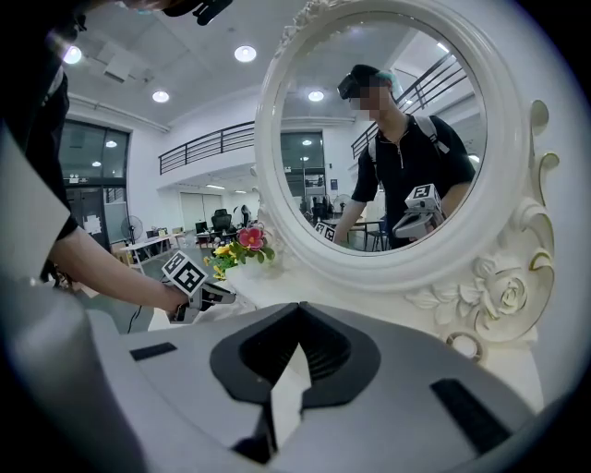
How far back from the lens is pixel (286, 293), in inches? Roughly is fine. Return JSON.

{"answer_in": 12}

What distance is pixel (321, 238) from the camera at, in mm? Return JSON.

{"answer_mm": 314}

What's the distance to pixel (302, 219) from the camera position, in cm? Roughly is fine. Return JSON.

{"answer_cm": 35}

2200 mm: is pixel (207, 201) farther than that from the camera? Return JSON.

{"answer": true}

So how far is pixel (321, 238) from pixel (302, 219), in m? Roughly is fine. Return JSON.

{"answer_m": 0.07}

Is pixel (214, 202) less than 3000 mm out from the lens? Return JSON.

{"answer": false}

